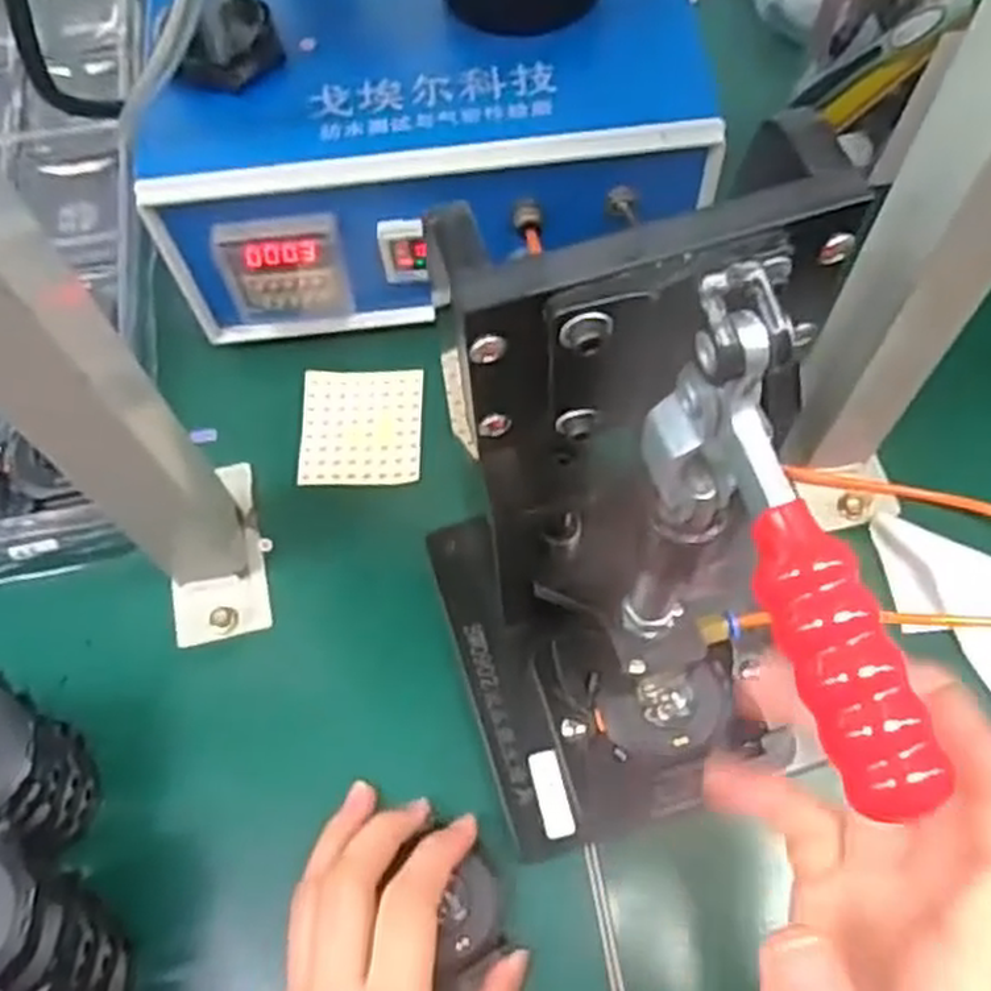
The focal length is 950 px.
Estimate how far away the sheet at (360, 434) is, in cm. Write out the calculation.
Edges: (301, 427), (421, 427)
Real size ~ 5.6 cm
Size in pixels = 421 - 301 = 120 px
Depth = focal length * real size / size in pixels = 950 * 5.6 / 120 = 44.3 cm
